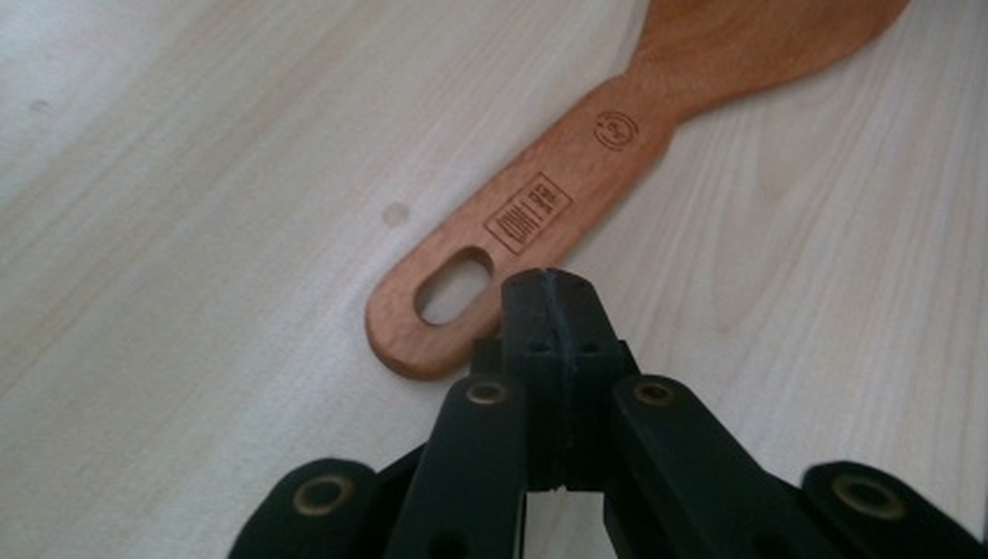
Need the farther of the wooden handle and the wooden spatula from the camera. The wooden spatula, by depth.
Tell me the width of the wooden handle in the real world. Looks like 24 millimetres.
Give me the direct distance from the wooden handle at (x=520, y=224) to the wooden spatula at (x=721, y=50). I get 87 millimetres.
